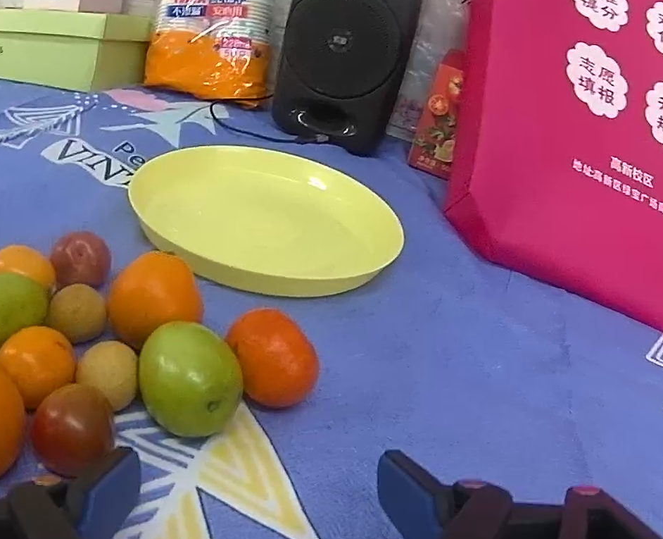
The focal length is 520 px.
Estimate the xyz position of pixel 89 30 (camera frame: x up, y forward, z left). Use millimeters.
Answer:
(267, 481, 249)

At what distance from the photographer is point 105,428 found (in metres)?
0.150

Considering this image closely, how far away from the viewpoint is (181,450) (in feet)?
0.560

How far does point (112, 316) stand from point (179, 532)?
105 mm

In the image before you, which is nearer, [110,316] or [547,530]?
[547,530]

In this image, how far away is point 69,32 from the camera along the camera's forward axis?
0.484m

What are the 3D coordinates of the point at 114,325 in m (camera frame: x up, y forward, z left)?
(-0.023, 0.213, 0.094)

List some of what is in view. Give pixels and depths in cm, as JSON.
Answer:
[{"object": "dark red plum", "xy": [72, 428], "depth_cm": 14.3}]

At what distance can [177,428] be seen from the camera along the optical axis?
0.171 metres

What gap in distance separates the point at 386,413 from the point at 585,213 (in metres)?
0.274

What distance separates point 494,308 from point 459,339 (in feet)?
0.178

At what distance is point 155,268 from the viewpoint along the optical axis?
0.705 feet

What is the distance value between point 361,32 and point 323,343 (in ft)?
1.135

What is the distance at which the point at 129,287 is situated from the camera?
210 mm

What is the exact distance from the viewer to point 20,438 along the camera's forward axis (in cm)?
13.8

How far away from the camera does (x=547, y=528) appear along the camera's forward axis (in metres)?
0.080

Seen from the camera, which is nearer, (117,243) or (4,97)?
(117,243)
